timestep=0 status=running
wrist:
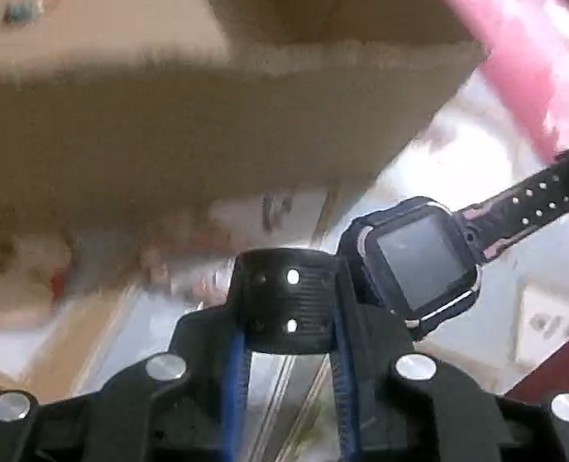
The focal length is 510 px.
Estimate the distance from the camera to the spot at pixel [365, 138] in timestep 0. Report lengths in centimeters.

26.1

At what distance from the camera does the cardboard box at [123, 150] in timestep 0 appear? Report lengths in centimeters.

18.9

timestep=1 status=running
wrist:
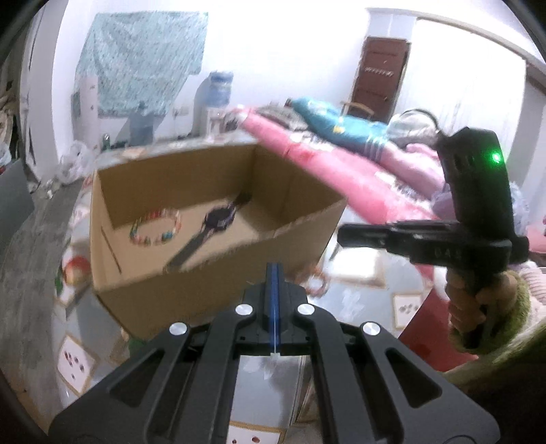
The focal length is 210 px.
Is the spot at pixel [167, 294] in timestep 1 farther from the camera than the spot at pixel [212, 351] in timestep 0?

yes

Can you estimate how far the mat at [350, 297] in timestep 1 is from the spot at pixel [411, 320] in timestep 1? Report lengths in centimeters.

12.7

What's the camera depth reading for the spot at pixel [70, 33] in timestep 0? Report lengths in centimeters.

27.2

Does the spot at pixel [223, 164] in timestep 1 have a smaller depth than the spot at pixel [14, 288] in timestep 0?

no

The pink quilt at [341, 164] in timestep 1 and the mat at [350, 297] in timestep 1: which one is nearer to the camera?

mat

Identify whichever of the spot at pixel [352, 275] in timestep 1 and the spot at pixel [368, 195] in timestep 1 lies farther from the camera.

spot at pixel [368, 195] in timestep 1

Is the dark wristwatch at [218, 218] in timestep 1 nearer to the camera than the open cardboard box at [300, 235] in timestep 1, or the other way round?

open cardboard box

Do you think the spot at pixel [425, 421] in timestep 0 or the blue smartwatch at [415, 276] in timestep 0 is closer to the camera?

spot at pixel [425, 421] in timestep 0

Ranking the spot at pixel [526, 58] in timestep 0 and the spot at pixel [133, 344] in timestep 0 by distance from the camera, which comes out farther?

spot at pixel [526, 58] in timestep 0

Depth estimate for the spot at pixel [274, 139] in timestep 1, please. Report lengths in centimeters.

71.8

